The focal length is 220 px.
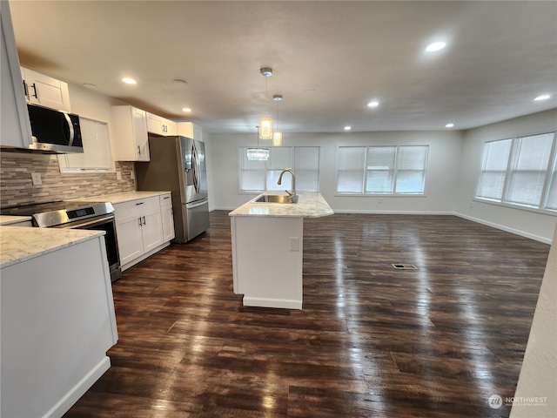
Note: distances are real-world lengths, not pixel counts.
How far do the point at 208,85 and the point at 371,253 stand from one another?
343 cm

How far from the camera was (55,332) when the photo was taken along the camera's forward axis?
1212mm

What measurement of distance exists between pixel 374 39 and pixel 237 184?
567cm

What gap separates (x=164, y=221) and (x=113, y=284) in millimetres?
1299

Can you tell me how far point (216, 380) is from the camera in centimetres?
144

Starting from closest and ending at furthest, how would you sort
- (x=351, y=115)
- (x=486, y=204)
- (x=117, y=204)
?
(x=117, y=204), (x=351, y=115), (x=486, y=204)

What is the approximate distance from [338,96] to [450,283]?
289 cm

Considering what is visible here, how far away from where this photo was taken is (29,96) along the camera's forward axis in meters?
2.10

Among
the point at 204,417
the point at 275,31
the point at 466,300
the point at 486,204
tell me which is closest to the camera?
the point at 204,417

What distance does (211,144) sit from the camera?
694cm

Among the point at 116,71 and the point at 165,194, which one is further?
the point at 165,194

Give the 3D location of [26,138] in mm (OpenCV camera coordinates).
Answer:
(-1162, -327, 1021)

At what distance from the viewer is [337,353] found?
5.43 ft

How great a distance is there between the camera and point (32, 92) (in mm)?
2131

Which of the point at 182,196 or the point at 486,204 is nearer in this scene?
the point at 182,196

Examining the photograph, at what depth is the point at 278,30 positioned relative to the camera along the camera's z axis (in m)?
1.75

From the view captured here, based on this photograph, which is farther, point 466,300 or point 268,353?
point 466,300

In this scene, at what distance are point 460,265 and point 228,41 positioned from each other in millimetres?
3991

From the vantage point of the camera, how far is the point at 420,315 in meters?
2.09

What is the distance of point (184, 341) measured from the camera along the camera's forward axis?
5.82ft

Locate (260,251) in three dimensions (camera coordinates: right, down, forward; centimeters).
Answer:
(-17, 41, 216)

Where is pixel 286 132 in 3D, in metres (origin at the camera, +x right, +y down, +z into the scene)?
(0.24, -2.25, 6.56)

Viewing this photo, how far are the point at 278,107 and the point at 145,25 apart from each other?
2.41 meters
